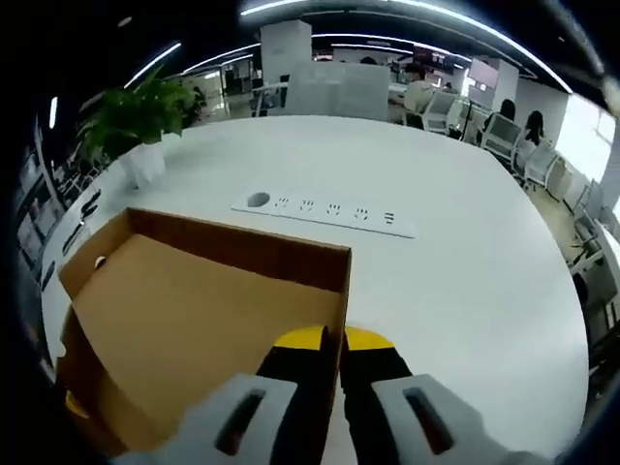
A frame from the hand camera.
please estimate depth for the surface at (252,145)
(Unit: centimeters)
Estimated at 50.4 centimeters.

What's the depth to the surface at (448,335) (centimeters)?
Close to 17.3 centimeters.

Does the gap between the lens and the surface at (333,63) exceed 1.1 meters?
No

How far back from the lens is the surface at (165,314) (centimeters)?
Somewhere near 13.5 centimeters.

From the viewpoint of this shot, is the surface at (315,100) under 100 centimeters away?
Yes

